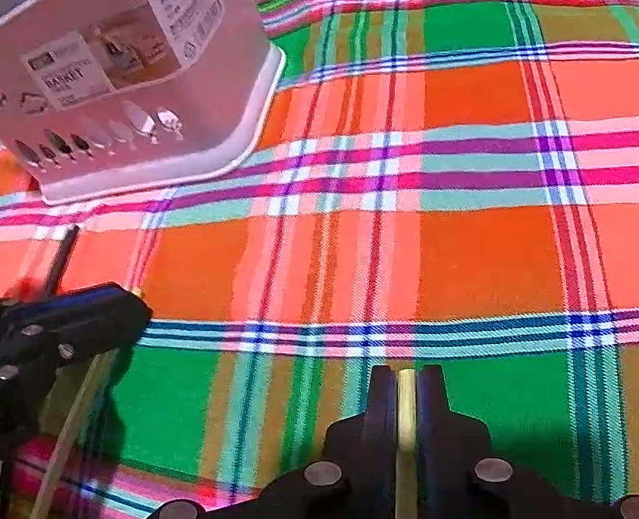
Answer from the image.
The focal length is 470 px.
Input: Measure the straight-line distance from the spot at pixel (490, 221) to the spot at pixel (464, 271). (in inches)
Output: 0.8 inches
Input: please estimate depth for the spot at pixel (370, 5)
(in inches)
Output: 9.4 inches
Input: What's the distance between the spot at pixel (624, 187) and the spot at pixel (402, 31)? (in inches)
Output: 5.6 inches
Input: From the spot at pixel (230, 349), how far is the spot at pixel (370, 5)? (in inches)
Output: 8.0 inches
